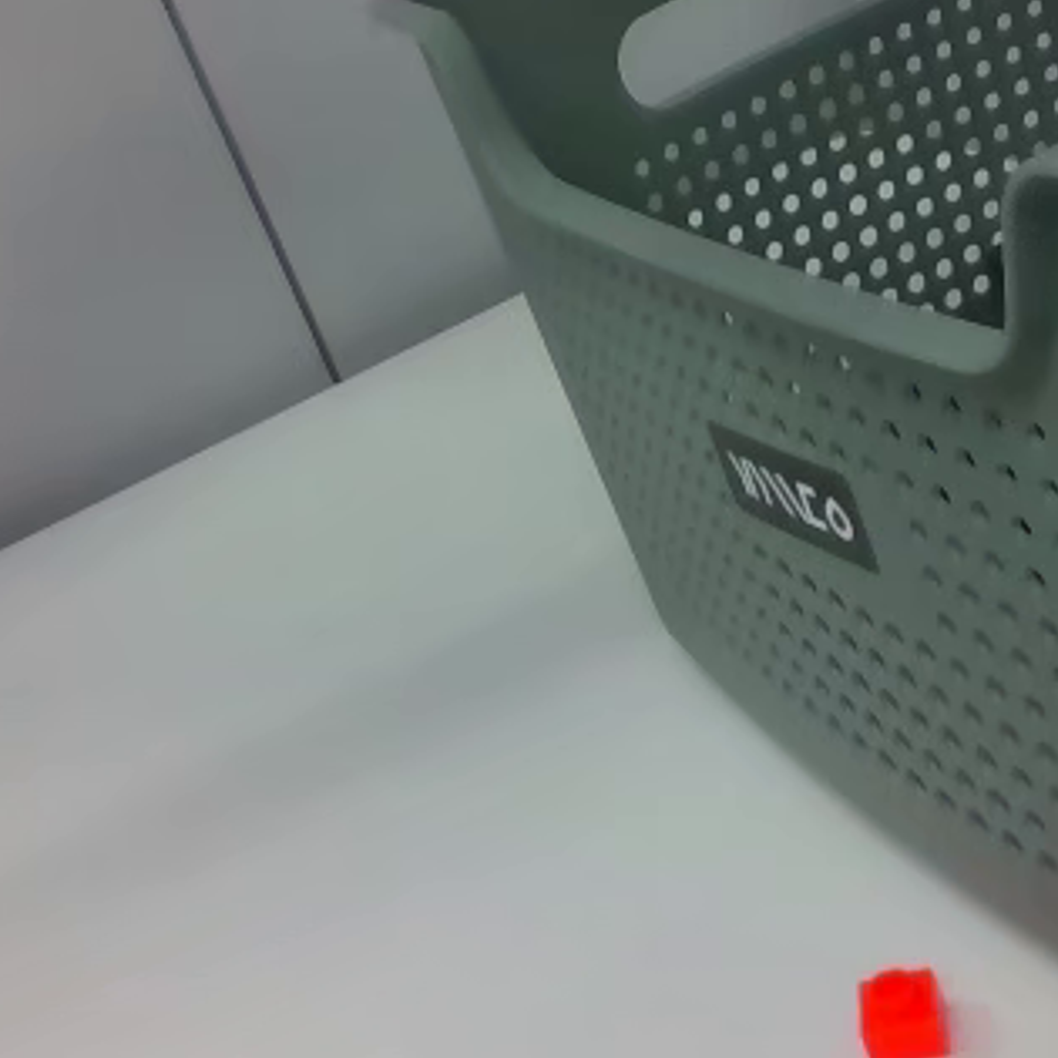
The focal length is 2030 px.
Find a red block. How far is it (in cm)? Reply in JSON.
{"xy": [901, 1005], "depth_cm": 40.0}
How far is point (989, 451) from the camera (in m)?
0.32
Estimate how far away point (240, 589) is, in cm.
67.7
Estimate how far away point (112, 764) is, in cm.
60.5
